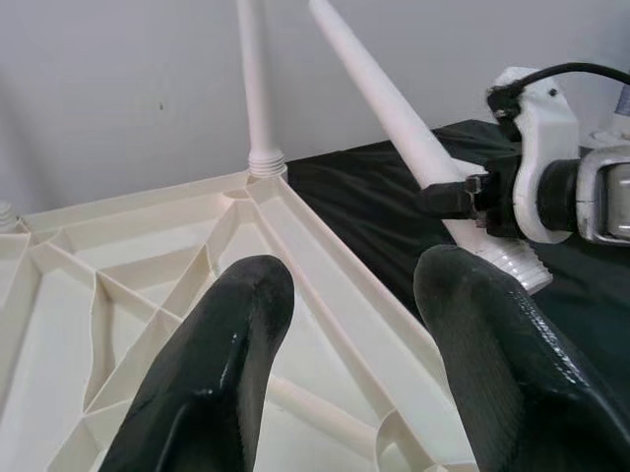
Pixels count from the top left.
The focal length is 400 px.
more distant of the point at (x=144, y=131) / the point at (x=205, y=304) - the point at (x=144, y=131)
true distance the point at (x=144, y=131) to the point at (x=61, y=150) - 10.9cm
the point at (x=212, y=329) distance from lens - 6.5cm
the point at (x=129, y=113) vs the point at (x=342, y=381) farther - the point at (x=129, y=113)
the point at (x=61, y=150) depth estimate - 53.4cm
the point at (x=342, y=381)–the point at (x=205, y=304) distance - 22.7cm
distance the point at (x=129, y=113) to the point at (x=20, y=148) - 14.1cm
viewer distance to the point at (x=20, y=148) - 51.0cm
